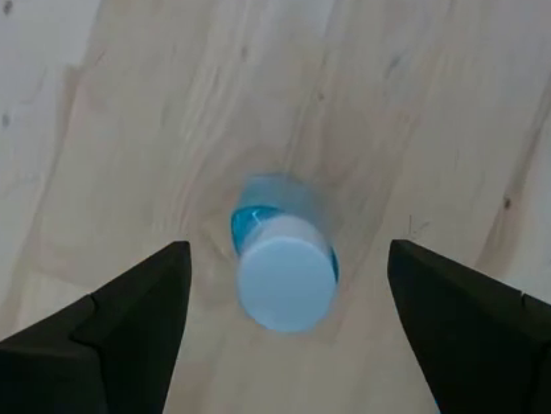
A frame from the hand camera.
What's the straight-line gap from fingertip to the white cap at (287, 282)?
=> about 1.5 centimeters
